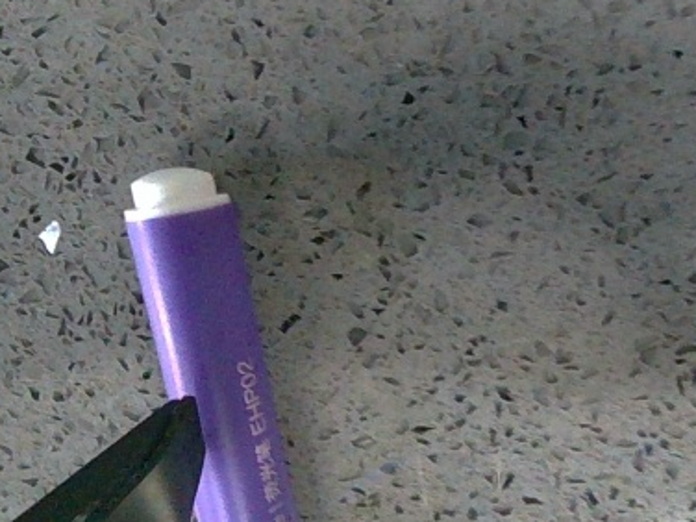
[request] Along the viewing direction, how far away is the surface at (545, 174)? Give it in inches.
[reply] About 4 inches.
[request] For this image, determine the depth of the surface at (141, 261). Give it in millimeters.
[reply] About 110 millimeters.
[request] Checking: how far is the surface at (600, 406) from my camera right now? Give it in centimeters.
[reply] About 12 centimeters.
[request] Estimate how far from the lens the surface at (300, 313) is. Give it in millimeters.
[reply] About 119 millimeters.
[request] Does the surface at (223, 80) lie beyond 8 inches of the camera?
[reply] No.
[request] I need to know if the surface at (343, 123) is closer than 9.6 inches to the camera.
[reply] Yes.
